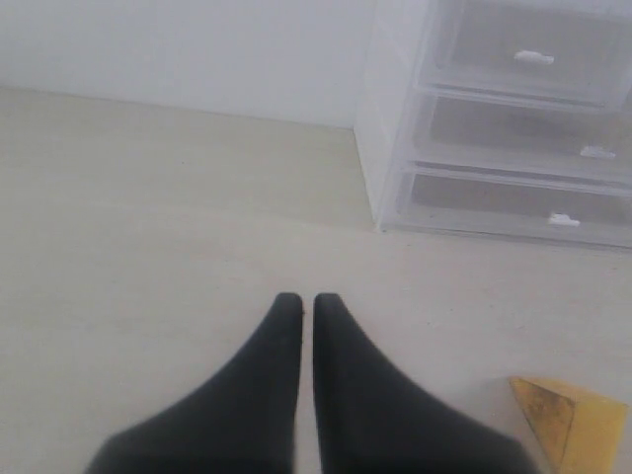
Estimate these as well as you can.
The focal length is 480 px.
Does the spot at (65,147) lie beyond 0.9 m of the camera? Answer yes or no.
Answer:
no
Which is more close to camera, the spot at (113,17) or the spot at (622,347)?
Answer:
spot at (622,347)
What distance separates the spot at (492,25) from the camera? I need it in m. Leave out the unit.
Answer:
0.384
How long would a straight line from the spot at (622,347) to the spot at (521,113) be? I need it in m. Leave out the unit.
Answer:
0.207
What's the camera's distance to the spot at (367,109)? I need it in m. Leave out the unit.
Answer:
0.586
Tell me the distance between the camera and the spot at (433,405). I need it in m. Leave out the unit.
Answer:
0.070
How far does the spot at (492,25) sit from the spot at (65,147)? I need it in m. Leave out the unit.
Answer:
0.452
